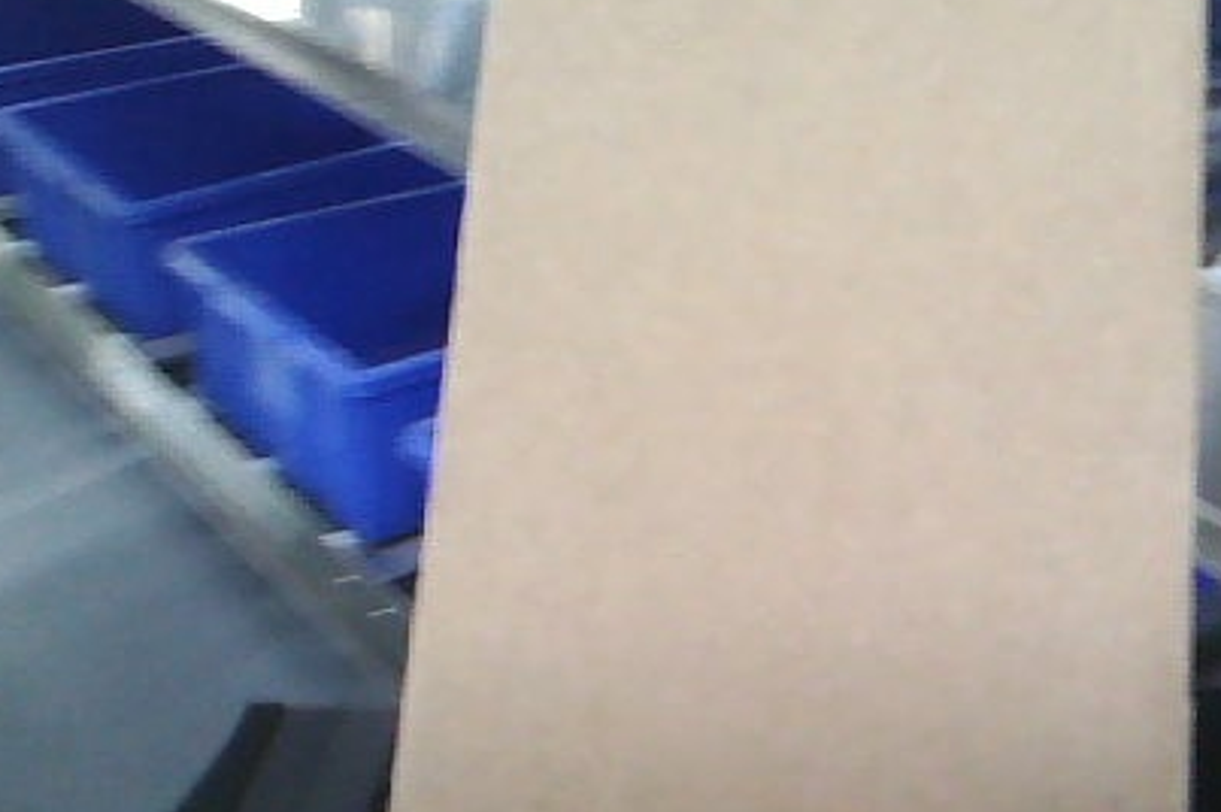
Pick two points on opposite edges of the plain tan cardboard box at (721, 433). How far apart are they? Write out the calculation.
True span ≈ 4.6 cm
Edges: (444, 427), (1196, 445)
Apparent span = √((1196 − 444)² + (445 − 427)²) = 752 px
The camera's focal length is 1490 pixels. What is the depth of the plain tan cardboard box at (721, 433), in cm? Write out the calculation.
Depth = focal length × true span / apparent span = 1490 × 4.6 / 752 = 9.1 cm
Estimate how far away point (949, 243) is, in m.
0.093
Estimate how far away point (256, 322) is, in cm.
126.3
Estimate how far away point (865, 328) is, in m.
0.092
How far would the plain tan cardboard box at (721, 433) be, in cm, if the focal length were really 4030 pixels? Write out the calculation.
Depth = focal length × true span / apparent span = 4030 × 4.6 / 752 = 24.7 cm
